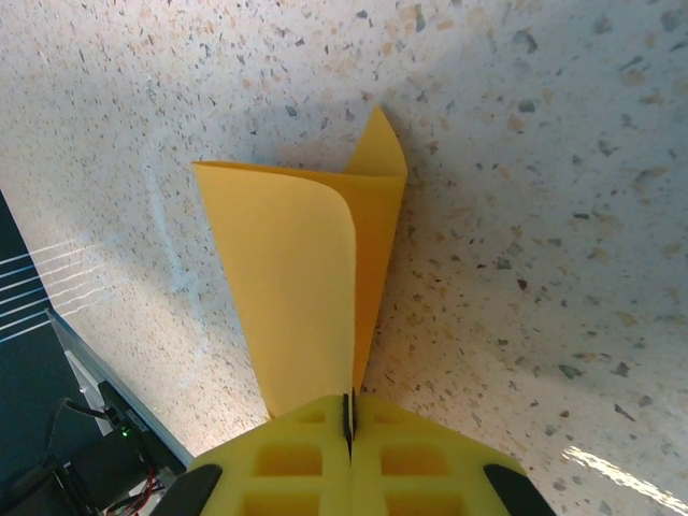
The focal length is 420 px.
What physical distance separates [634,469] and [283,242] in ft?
0.332

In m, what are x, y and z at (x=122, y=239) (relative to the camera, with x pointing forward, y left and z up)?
(0.257, 0.137, 0.014)

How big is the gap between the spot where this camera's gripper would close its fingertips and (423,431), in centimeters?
2.4

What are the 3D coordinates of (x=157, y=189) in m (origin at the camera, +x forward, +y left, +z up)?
(0.194, 0.087, 0.034)

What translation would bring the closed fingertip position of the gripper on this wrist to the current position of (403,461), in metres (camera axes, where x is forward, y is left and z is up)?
(-0.022, -0.008, 0.001)

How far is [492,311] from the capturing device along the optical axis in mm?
96

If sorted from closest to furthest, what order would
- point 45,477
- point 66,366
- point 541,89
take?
point 541,89
point 45,477
point 66,366

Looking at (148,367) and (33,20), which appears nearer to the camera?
(33,20)

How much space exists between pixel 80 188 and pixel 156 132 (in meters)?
0.144

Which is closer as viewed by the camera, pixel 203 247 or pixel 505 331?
pixel 505 331

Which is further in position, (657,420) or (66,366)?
(66,366)

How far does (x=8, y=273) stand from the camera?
588 mm

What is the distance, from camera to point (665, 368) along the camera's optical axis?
0.247 ft

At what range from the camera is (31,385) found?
0.646 meters

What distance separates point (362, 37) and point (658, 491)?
4.48 inches

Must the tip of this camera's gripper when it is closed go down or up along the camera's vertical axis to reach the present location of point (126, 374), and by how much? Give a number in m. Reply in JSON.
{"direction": "down", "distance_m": 0.075}

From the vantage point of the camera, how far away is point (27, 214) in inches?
17.64

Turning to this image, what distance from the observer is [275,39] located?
109mm

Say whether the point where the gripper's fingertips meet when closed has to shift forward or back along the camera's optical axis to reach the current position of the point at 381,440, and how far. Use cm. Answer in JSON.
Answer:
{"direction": "back", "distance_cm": 2.3}

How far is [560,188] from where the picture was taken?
0.249ft

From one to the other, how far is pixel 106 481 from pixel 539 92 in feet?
1.590

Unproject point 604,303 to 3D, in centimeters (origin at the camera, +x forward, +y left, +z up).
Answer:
(7.8, -4.9, -0.8)

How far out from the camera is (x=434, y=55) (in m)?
0.082

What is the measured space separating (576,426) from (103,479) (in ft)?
1.482

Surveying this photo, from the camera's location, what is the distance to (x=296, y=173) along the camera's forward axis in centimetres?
11.0

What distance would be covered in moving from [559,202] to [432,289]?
38mm

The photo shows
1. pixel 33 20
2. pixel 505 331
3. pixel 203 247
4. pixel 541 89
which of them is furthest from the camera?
pixel 33 20
